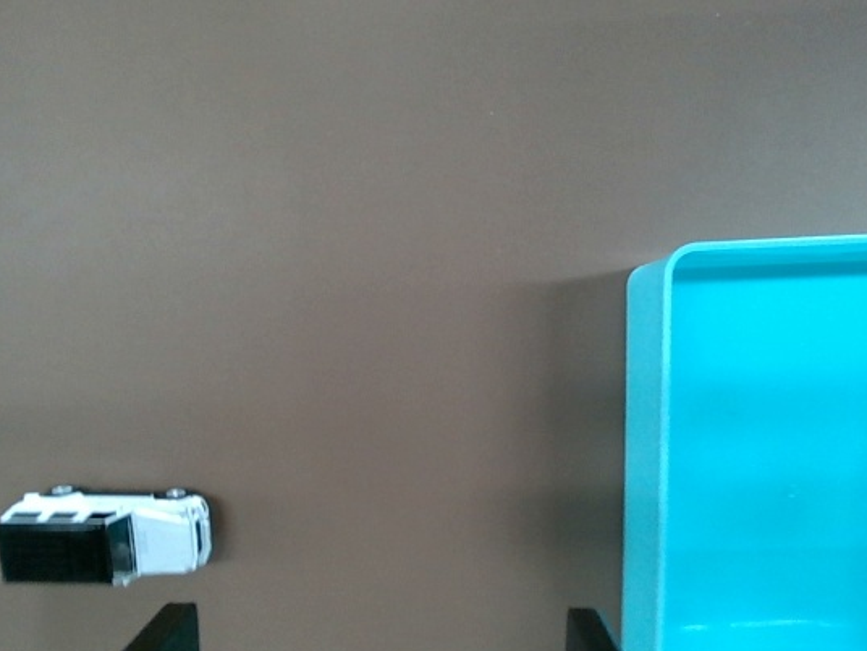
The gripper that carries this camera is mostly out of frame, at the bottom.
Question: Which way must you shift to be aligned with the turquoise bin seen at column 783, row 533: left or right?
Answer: right

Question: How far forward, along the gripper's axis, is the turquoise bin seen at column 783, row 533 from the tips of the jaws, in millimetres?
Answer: 252 mm

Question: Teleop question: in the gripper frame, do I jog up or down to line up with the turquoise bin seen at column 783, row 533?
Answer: down

